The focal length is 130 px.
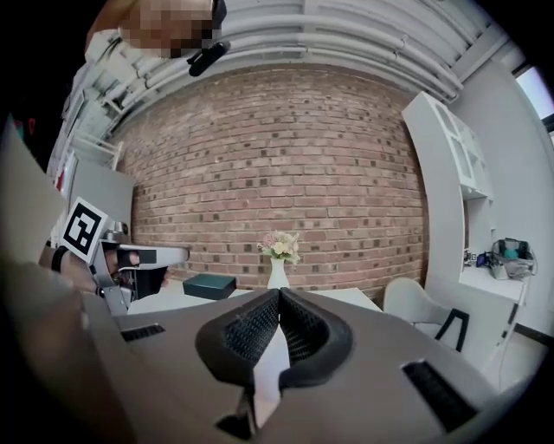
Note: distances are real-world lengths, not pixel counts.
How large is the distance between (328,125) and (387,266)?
96.4 cm

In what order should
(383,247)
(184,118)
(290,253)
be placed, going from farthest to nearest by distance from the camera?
(184,118)
(383,247)
(290,253)

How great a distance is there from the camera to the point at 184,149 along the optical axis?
2.473 feet

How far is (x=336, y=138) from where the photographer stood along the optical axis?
69.6 centimetres

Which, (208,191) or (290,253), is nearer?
(290,253)

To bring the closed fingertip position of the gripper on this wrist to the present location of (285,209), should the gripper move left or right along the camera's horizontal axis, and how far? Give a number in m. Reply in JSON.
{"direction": "right", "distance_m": 0.037}

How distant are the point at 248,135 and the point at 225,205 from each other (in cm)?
46.3

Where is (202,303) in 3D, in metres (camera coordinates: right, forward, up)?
(-0.363, 0.504, -0.375)

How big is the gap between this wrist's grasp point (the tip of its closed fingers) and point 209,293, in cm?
61.8

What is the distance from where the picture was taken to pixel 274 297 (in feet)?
0.318

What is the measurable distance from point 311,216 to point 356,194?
0.974 ft

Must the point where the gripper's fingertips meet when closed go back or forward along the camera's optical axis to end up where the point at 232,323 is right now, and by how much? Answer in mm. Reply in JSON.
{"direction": "back", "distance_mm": 52}

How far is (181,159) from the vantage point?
753mm

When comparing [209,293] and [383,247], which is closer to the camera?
[209,293]

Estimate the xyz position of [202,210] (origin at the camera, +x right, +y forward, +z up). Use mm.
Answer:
(-472, 727, 76)

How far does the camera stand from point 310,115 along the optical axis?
71.2cm

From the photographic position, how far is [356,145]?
2.258 ft

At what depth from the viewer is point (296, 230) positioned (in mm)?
688

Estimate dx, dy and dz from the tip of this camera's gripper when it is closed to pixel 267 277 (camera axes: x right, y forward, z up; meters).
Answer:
(-0.058, 0.582, -0.251)

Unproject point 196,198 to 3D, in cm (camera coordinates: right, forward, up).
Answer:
(-52.4, 73.3, 15.5)

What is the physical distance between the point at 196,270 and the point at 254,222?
488 mm

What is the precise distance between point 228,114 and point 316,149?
684 millimetres

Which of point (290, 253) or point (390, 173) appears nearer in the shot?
point (290, 253)

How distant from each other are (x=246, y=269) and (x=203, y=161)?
727 mm

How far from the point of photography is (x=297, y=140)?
70.8cm

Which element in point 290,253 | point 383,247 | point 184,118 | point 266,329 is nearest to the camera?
point 266,329

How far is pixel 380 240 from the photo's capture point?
0.658m
